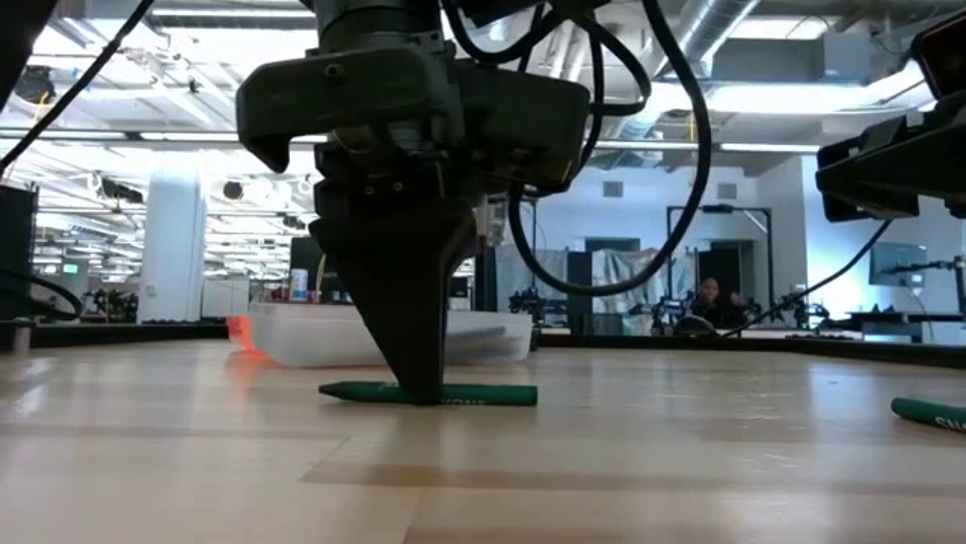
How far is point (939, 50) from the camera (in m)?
0.283
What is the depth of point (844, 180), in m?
0.272
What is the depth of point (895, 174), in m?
0.244
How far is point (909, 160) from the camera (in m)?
0.243
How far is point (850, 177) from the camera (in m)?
0.274
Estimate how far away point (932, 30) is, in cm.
27.9
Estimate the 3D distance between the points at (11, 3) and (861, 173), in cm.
53.6
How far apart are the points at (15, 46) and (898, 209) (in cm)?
58.9
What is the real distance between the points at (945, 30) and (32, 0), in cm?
57.9
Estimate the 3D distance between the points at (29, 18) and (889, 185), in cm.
54.9
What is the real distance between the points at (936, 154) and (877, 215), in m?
0.077
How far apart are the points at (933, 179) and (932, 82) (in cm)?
9.7
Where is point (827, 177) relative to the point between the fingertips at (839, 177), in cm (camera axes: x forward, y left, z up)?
1.1, -0.1, 0.2
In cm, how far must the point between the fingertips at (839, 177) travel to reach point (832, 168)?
1.4
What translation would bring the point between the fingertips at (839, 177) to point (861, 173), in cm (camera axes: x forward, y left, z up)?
-1.4, 0.0, 0.0
